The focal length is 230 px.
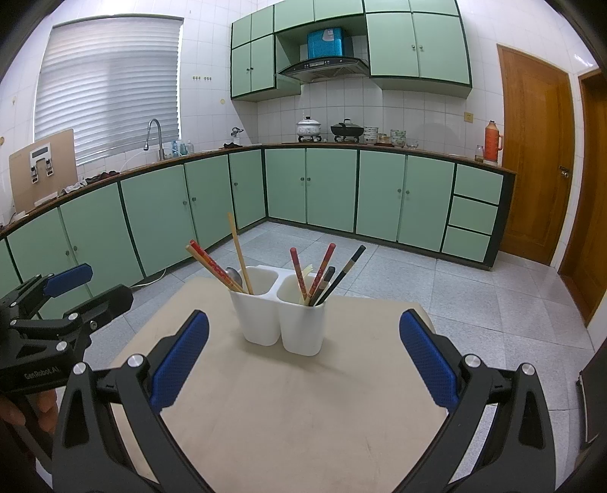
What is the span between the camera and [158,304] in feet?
3.88

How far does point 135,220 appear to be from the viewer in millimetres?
1174

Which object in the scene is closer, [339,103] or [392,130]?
[392,130]

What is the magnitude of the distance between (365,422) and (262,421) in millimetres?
139

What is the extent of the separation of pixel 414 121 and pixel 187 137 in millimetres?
2084

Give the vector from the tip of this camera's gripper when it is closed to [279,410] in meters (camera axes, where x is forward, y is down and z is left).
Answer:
(0.136, 0.188, 0.037)

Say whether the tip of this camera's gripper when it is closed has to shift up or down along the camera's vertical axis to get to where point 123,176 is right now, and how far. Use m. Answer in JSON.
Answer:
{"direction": "up", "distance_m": 0.470}

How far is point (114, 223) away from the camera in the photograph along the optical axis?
1.05 metres

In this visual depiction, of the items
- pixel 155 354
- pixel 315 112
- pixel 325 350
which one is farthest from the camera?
pixel 315 112

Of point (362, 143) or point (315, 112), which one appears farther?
point (315, 112)

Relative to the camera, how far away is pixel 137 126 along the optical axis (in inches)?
53.12

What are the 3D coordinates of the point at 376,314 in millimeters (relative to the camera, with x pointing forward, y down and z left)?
(438, 131, -144)

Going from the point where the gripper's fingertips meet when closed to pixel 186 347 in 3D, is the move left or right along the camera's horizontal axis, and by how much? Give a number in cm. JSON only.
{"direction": "left", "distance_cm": 5.1}

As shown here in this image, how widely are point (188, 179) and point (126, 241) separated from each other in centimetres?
60.0

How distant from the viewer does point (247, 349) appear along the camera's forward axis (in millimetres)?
368

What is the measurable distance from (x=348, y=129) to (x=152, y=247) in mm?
1734

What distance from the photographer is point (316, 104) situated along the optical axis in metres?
2.08

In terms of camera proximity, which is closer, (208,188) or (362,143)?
(208,188)

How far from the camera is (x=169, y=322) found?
1.346ft

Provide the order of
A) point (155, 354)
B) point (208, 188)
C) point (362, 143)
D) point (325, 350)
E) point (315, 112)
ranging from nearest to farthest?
1. point (155, 354)
2. point (325, 350)
3. point (208, 188)
4. point (362, 143)
5. point (315, 112)

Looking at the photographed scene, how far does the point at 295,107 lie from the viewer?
2206mm

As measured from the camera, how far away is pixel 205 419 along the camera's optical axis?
24.0cm

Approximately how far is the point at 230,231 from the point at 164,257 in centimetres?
63.7

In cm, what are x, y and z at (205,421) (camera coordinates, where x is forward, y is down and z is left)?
(23.6, 24.2, 13.9)

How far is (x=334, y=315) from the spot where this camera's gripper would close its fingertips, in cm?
33.2

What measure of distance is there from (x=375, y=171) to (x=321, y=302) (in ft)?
4.98

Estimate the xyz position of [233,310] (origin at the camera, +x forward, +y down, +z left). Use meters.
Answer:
(0.455, 0.128, 0.148)
